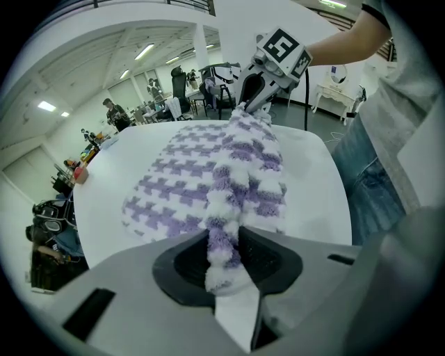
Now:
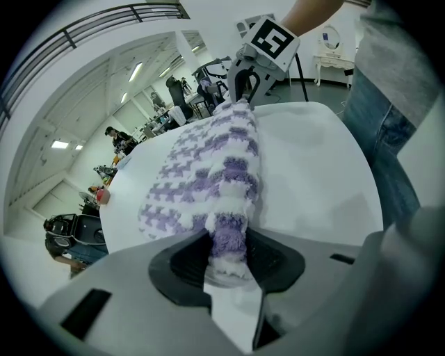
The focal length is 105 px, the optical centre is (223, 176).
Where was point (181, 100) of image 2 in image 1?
[181, 92]
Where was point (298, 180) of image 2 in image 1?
[289, 199]
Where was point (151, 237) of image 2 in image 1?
[137, 234]
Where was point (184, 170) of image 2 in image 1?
[183, 168]
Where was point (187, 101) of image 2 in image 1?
[187, 95]
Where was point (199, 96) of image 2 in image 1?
[200, 93]
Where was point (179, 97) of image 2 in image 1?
[180, 89]
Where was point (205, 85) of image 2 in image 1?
[209, 85]
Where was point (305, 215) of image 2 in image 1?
[292, 229]
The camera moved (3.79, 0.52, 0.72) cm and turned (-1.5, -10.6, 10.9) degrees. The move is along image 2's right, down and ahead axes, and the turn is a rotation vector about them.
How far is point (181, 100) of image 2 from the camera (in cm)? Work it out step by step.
Match in image 1: (181, 92)
Lens distortion: too large to triangulate
Estimated depth ≈ 157.3 cm
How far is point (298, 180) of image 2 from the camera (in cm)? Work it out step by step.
Match in image 1: (289, 199)
Lens distortion: too large to triangulate
Estimated depth ≈ 12.6 cm
